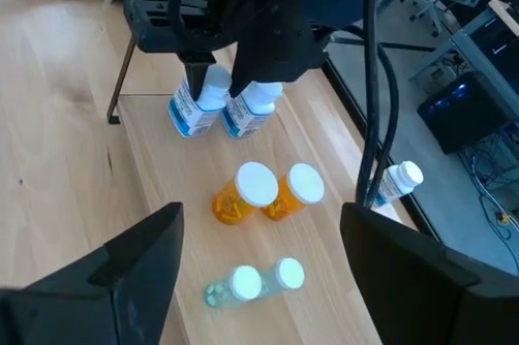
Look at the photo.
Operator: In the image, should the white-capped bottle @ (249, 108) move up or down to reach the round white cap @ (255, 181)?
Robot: Down.
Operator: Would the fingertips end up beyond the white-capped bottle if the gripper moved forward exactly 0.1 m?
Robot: No.
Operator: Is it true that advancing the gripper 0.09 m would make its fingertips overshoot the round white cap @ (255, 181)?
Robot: No.
